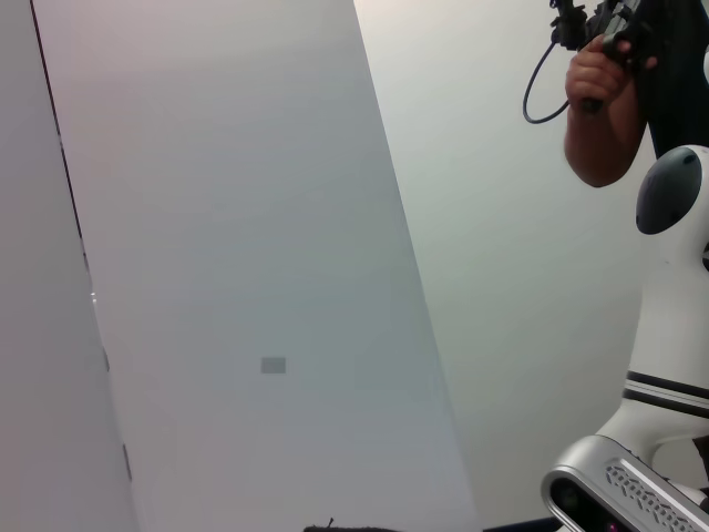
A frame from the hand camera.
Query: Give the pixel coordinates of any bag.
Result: Not in frame.
Query: distance from camera to point column 398, row 471 in centimetres? Leave out the unit.
Result: 81.9
